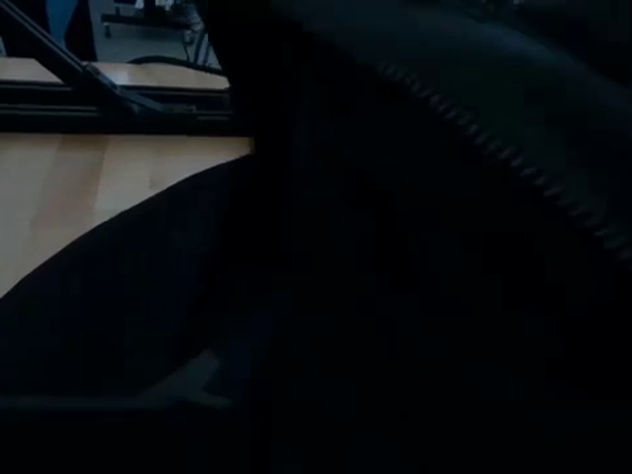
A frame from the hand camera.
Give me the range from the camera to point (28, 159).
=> It's about 14.5 inches away.
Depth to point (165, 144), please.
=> It's 16.6 inches away.
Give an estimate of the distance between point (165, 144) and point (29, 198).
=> approx 5.3 inches
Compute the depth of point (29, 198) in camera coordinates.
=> I'd say 13.1 inches.
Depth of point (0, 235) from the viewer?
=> Depth: 11.8 inches.
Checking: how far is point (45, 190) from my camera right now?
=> It's 13.5 inches away.
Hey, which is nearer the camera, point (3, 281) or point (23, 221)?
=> Should be point (3, 281).
